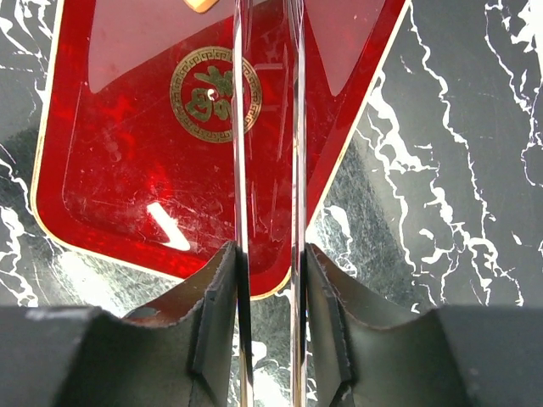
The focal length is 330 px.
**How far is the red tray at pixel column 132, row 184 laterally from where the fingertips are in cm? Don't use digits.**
Nine centimetres to the left.

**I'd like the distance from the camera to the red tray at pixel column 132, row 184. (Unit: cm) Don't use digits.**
Twenty-two centimetres.

